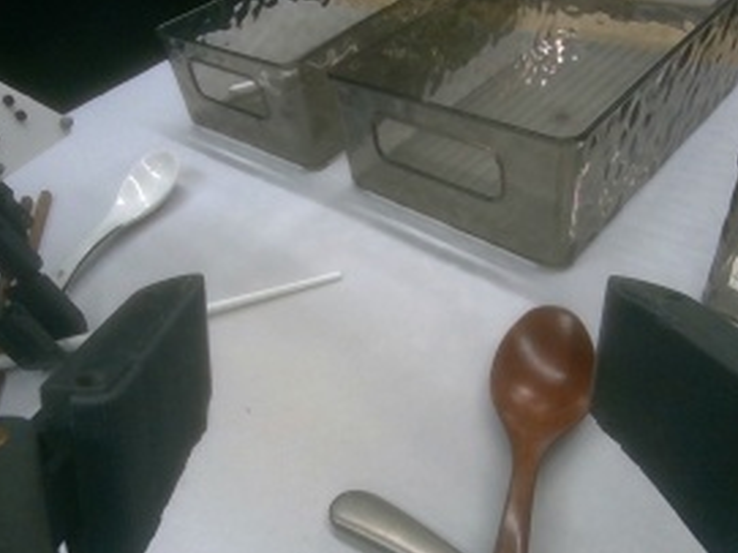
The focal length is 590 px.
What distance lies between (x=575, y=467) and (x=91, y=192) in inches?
14.65

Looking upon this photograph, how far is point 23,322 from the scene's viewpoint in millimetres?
280

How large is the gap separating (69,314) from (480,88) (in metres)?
0.32

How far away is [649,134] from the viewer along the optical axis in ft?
1.00

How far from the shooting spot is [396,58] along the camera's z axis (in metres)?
0.37

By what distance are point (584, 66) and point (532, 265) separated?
8.47 inches

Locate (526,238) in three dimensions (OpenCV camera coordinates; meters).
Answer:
(0.078, -0.019, 0.297)

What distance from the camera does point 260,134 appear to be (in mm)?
416

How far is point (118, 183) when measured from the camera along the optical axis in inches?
16.93

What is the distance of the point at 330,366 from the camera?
0.28m

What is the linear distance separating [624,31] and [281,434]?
0.40 metres

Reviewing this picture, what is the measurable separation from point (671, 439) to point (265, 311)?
246 mm

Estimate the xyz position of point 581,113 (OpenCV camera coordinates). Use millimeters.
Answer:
(141, -109, 397)

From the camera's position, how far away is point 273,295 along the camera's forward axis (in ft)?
1.05

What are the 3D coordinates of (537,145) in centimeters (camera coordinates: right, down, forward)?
(7.2, -5.6, 25.6)

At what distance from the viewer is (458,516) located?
22.1 centimetres

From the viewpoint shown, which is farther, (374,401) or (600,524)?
(374,401)

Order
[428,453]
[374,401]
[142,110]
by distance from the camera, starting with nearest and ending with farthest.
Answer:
[428,453], [374,401], [142,110]

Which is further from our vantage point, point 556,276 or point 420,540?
point 556,276

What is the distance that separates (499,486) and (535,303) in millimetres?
95

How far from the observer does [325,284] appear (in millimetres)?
320

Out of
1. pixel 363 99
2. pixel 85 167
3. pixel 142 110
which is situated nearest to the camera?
pixel 363 99

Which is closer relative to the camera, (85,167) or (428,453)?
(428,453)
